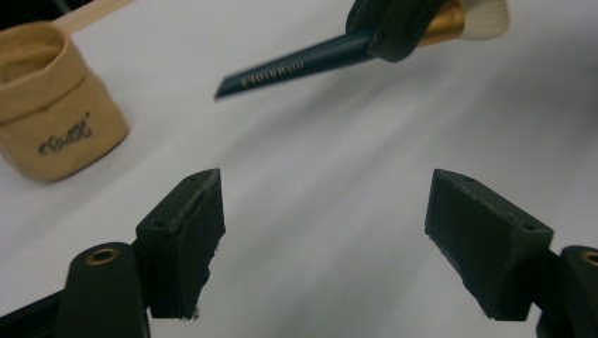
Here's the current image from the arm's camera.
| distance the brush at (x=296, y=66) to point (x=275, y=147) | 88mm |
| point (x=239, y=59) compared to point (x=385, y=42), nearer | Point (x=385, y=42) |
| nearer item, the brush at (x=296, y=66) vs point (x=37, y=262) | The brush at (x=296, y=66) |
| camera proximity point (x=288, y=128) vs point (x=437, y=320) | Point (x=437, y=320) |
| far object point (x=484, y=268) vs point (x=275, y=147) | Point (x=275, y=147) |
